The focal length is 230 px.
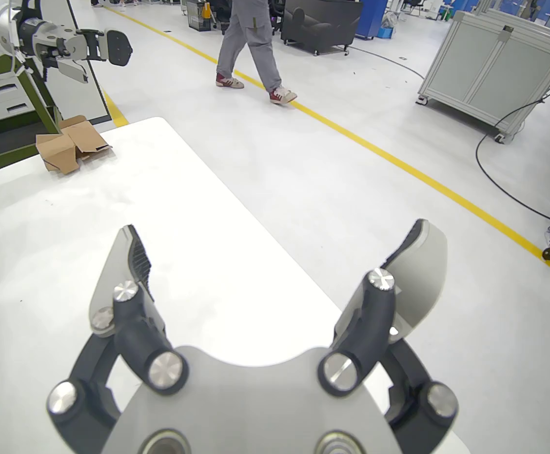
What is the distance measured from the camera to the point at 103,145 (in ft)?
1.782

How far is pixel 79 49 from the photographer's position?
318mm

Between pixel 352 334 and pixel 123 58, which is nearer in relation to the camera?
pixel 352 334

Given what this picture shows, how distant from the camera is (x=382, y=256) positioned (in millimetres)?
1228

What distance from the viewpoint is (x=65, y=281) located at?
38.1 centimetres

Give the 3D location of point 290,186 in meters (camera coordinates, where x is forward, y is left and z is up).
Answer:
(1.449, -0.093, 0.262)

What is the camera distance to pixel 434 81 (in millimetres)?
2280

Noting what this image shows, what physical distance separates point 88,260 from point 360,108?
251.7 cm

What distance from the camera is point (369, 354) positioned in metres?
0.070

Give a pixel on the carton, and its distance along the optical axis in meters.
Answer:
(71, 145), 0.506 meters

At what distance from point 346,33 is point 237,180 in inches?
121.39

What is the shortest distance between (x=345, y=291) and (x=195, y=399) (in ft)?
3.661

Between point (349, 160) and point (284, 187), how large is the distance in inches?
24.07

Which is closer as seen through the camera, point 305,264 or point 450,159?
point 305,264

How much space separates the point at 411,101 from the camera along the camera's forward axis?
8.244ft

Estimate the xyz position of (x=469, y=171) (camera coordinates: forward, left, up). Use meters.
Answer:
(1.834, -1.592, 0.453)

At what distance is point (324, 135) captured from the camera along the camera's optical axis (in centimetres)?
185.9

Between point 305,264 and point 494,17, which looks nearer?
point 305,264
